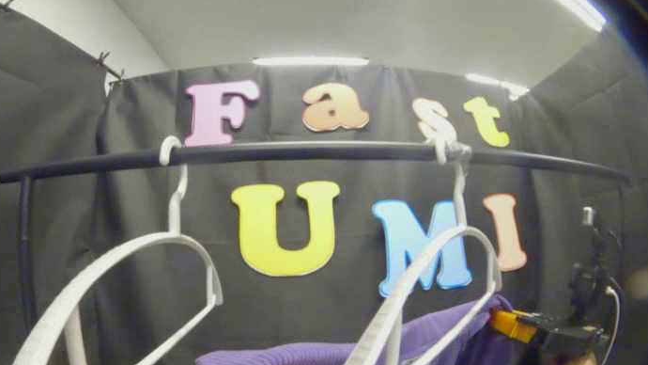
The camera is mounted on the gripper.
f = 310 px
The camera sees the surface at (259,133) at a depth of 104.7 centimeters.
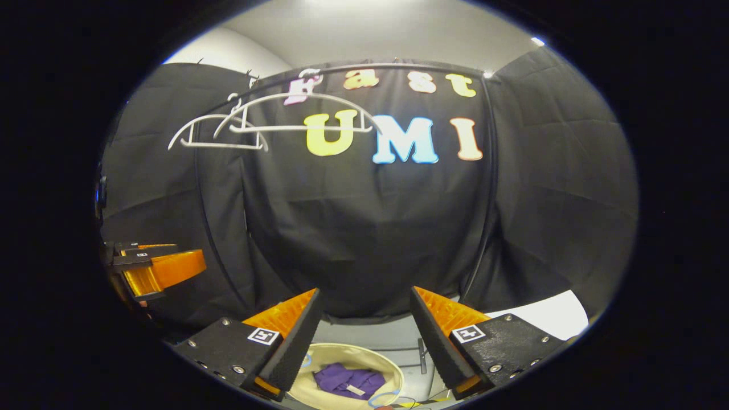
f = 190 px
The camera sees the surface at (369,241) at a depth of 91.2 centimeters.
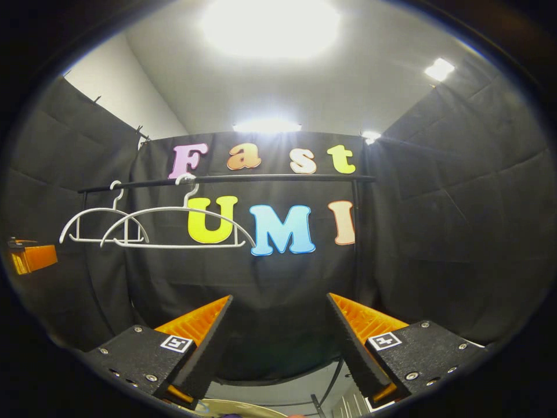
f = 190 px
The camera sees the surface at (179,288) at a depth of 79.7 centimeters.
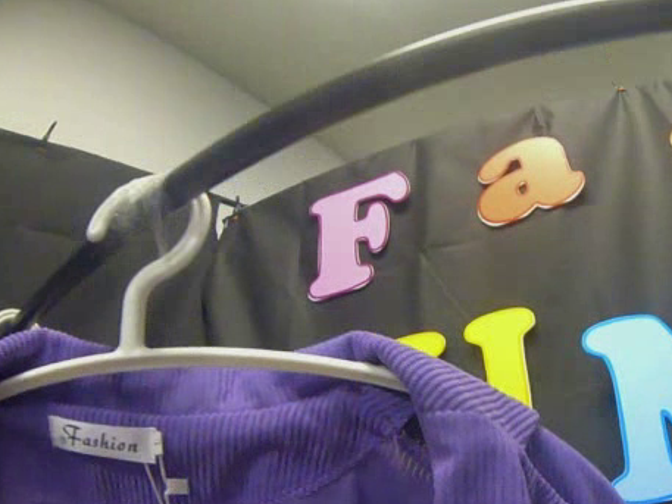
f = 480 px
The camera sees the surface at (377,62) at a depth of 14.2 centimeters.
